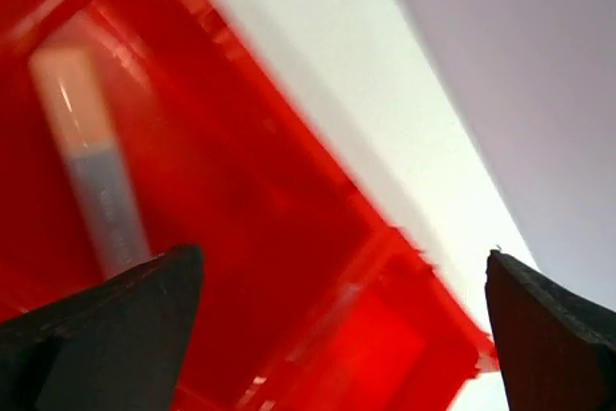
Along where the gripper points, the separation between its tips and the red bin block at (348, 383) is 1.9 in.
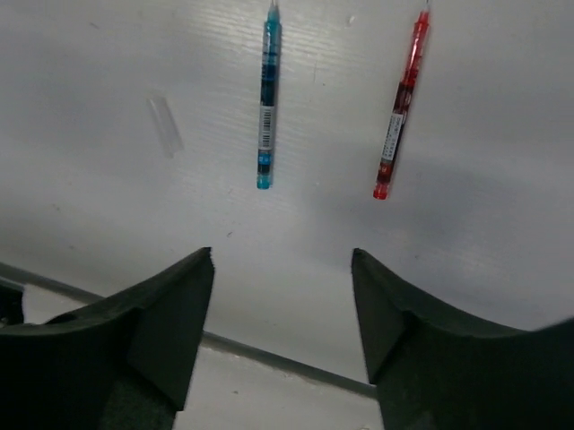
Along where the gripper points, the separation between its tips and the red pen at (397, 123) is 4.2 in.
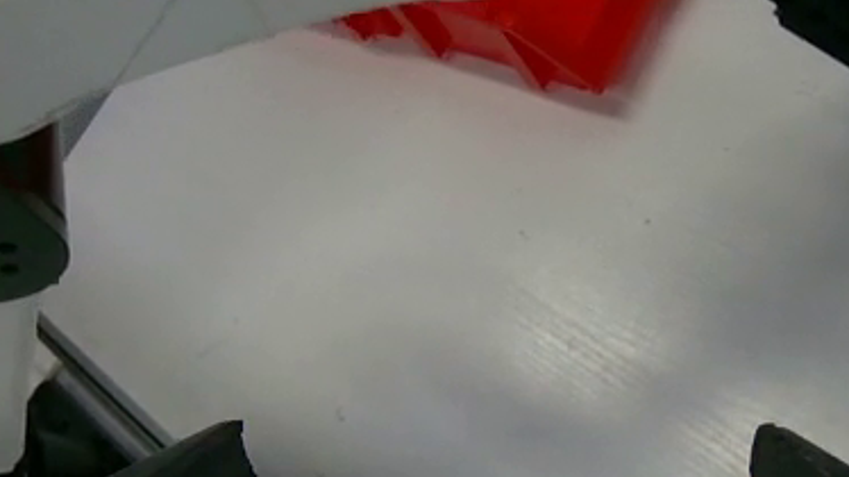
Along where the gripper points, the separation between its tips and the red bin block is 14.8 in.
